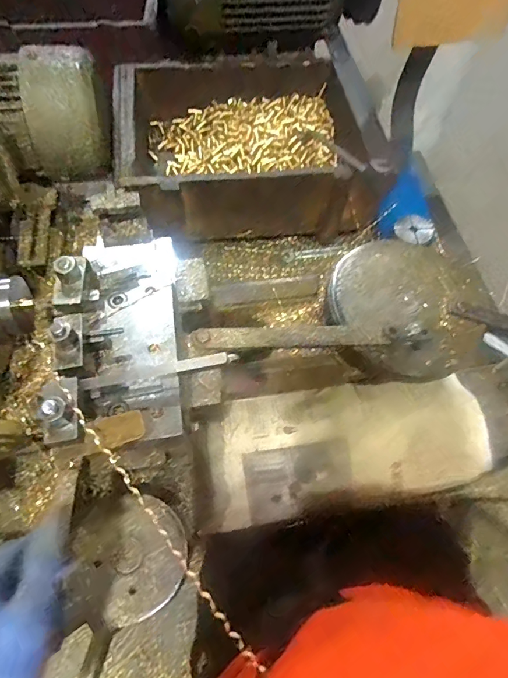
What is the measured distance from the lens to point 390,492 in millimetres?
562

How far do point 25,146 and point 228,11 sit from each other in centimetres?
42.7

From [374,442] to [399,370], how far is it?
114mm

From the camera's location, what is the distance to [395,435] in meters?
0.553

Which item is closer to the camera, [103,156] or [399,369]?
[399,369]

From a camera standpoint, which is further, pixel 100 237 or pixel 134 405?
pixel 100 237

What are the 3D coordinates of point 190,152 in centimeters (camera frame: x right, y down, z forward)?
(-11.4, -33.6, 77.9)

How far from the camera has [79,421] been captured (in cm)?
34.9

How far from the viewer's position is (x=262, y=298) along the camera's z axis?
0.552 m

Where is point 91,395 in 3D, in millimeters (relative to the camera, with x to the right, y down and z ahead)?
(-145, 51, 385)

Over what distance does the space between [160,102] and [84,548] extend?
2.462 feet

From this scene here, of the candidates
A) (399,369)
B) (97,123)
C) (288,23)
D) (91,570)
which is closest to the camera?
(91,570)

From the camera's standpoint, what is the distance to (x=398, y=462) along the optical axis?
1.822 ft

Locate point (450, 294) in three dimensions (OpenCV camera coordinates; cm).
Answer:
(24.1, -5.5, 52.9)

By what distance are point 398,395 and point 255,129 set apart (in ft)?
1.716

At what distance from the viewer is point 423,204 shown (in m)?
0.739

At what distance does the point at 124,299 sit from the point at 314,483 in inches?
12.76

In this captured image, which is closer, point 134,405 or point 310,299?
point 134,405

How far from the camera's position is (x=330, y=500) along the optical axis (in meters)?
0.557

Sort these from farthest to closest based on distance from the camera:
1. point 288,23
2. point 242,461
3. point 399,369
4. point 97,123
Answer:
point 288,23 > point 97,123 > point 242,461 > point 399,369

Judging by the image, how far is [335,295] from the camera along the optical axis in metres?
0.524

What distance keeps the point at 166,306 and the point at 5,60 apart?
0.419 metres

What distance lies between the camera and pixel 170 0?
726 mm
